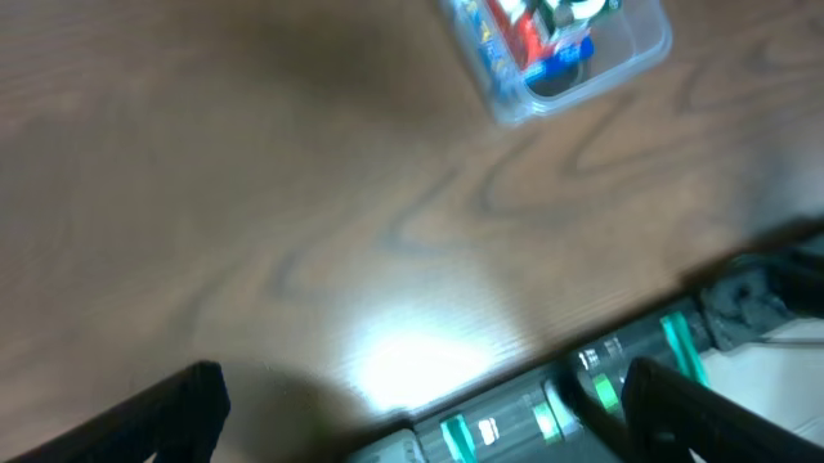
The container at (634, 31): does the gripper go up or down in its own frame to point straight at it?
up

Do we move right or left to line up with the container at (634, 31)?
right

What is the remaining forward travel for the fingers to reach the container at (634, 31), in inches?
11.8

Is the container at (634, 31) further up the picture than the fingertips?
yes

